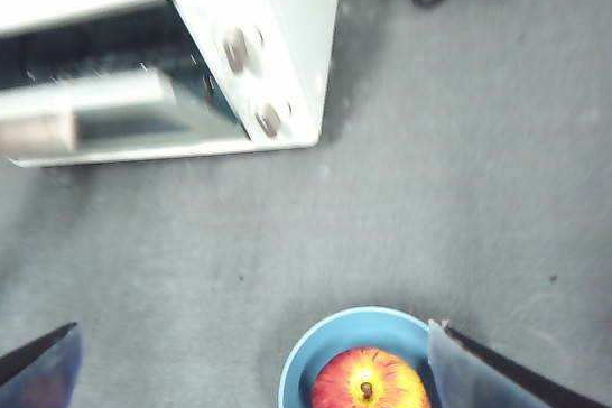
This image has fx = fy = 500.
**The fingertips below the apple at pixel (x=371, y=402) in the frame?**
no

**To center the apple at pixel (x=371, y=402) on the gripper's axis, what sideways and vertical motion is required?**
right 6.7cm, then down 13.4cm

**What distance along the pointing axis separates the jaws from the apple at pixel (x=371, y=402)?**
13.7cm

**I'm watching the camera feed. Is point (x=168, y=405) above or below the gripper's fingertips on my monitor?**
below

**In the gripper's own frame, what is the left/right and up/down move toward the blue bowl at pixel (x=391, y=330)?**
right 9.1cm, then down 11.6cm

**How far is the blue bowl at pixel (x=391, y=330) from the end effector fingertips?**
24.2cm

